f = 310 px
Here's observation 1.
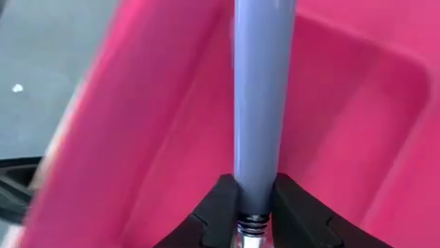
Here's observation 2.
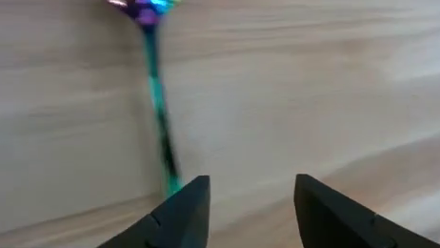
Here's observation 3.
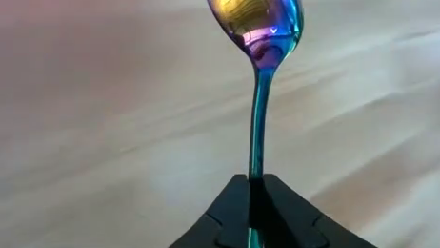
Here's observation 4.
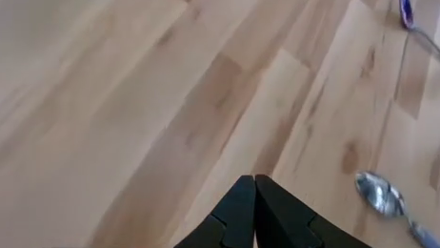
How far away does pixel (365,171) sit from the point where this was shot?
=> 11.0 inches
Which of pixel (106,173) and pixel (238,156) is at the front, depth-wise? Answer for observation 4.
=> pixel (106,173)
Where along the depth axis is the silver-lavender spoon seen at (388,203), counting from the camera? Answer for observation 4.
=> 10.9 inches
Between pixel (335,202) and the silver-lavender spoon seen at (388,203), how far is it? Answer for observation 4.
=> 2.5 inches
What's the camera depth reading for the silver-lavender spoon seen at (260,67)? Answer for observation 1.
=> 3.2 inches
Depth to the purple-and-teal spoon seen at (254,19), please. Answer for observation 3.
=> 3.8 inches
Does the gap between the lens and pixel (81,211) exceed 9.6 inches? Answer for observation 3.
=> no
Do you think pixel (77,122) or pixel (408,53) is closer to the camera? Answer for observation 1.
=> pixel (77,122)
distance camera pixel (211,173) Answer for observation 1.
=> 6.1 inches
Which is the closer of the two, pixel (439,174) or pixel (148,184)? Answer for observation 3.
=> pixel (148,184)
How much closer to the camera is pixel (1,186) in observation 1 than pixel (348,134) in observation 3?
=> 2.5 inches
